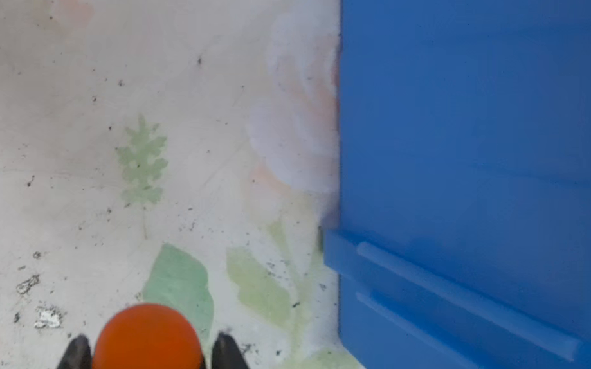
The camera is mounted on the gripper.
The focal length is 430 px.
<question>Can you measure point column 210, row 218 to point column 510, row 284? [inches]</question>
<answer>4.0 inches</answer>
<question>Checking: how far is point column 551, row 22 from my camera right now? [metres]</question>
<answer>0.129 metres</answer>
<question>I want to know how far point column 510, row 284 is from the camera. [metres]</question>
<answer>0.148 metres</answer>
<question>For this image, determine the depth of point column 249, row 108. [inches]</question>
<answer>7.4 inches</answer>
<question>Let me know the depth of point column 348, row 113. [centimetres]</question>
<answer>20.5 centimetres</answer>
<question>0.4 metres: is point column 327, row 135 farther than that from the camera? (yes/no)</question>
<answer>No</answer>
